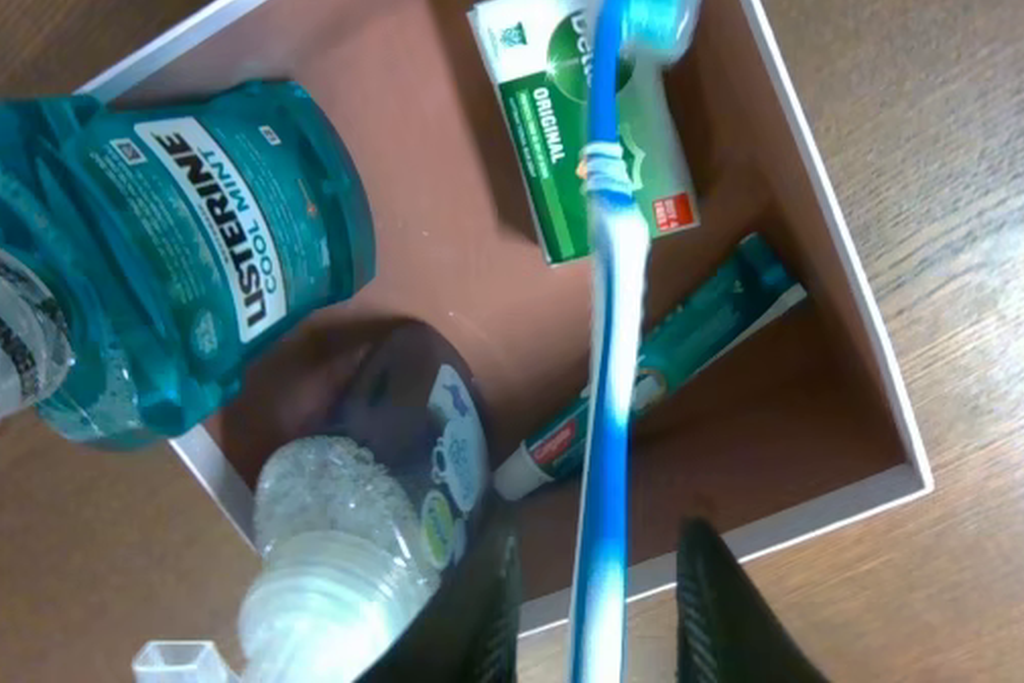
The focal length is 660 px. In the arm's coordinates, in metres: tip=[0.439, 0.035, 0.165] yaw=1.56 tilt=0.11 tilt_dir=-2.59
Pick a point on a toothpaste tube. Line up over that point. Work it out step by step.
Toothpaste tube: pixel (746, 295)
Going straight down, the gripper lands at: (609, 257)
Offset right in the picture ≈ 0.053 m
Offset up in the picture ≈ -0.010 m
Picture right, in the arm's axes = (cos(yaw), sin(yaw)) = (cos(1.56), sin(1.56)) = (0.011, 1.000)
Picture up, in the arm's axes = (-sin(yaw), cos(yaw)) = (-1.000, 0.011)
Move = offset right × picture right + offset up × picture up = 0.053 × (0.011, 1.000) + (-0.010) × (-1.000, 0.011) = (0.011, 0.053) m
Goal = tip + move = (0.439, 0.035) + (0.011, 0.053) = (0.450, 0.088) m
Distance to move = √(0.011² + 0.053²) = 0.054 m
Lined up before the move (within 0.02 m)? 0.054 ≥ 0.02, so no
